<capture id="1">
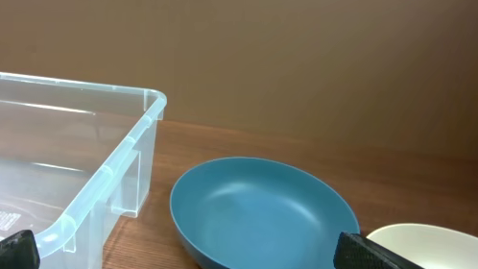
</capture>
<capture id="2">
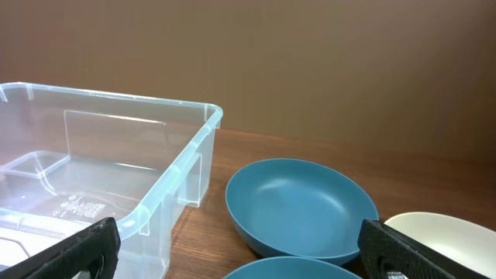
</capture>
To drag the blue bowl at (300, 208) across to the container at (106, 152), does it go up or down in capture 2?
up
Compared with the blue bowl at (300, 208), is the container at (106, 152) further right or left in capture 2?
left
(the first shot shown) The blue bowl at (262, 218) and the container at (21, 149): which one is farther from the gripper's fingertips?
the container
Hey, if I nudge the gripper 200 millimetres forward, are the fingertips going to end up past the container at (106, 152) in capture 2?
no
